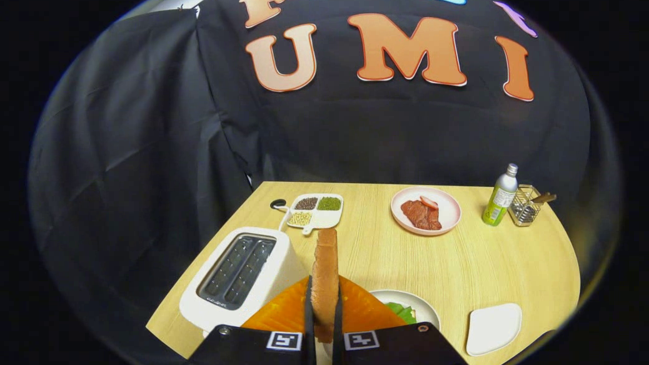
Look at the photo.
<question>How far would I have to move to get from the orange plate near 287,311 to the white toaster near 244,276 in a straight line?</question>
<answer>0.181 m</answer>
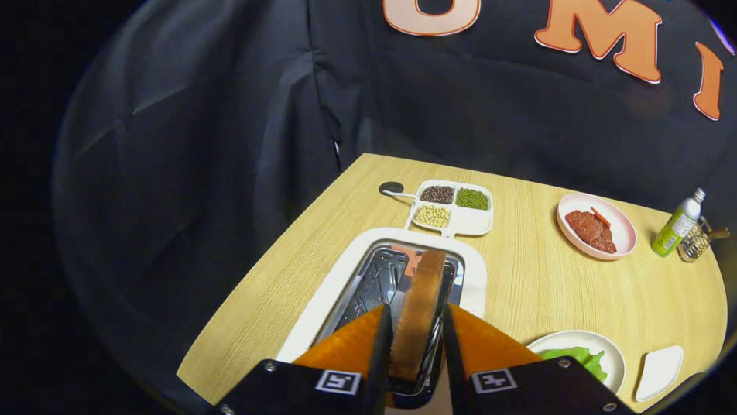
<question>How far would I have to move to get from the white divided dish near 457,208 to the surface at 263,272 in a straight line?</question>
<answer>0.371 m</answer>
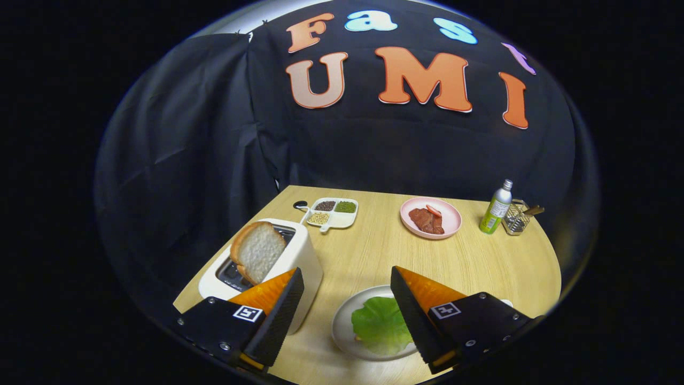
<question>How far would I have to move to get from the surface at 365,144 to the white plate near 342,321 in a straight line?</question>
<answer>0.699 m</answer>
